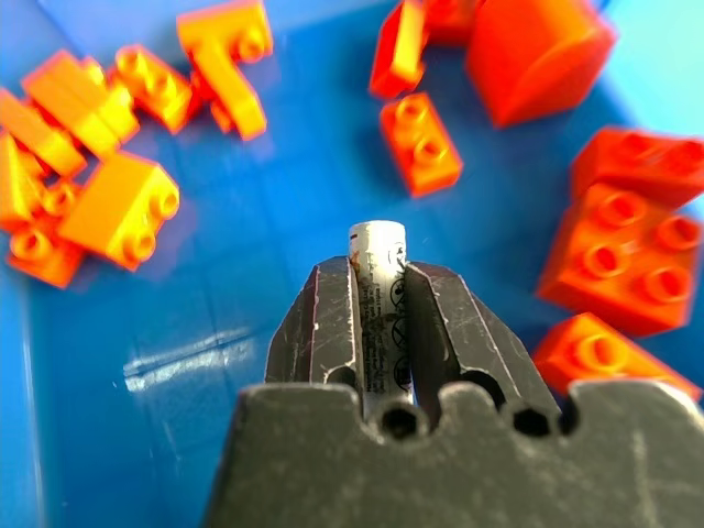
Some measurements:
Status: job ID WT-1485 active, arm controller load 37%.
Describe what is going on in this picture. A dark gripper with worn edges is holding a slim, whitish cylinder with printed markings. Around it, orange, red and yellow toy bricks are scattered on a blue surface. Much of the background is a little out of focus.
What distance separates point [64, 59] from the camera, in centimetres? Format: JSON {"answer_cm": 15.8}
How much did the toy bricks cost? I can't tell the price of the bricks from a photo.
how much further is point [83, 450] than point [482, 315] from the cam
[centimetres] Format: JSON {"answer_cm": 5.7}
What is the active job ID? The active job ID is WT-1485.
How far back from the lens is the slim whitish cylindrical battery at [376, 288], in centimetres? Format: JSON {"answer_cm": 9.5}
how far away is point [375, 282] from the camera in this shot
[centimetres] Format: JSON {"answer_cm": 9.5}
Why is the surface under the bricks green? It's blue, not green.
